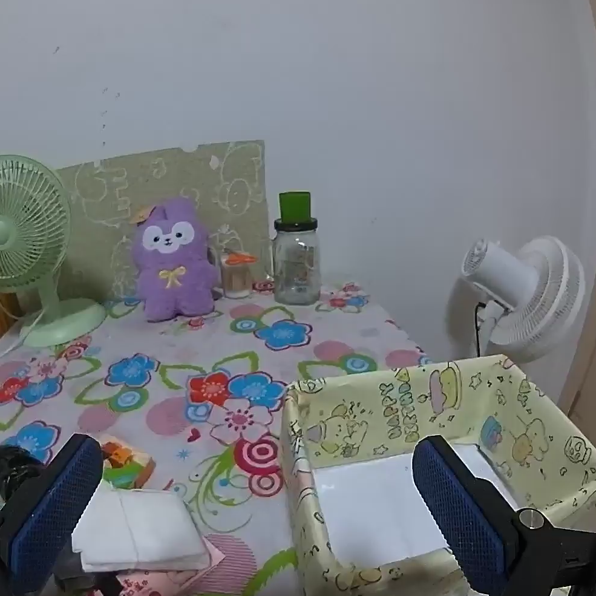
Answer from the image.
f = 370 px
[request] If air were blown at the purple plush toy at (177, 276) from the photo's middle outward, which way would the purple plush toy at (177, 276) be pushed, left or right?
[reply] left
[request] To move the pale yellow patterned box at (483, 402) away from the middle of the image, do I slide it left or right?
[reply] right
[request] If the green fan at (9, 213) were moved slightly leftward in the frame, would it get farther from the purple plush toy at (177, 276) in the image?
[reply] yes
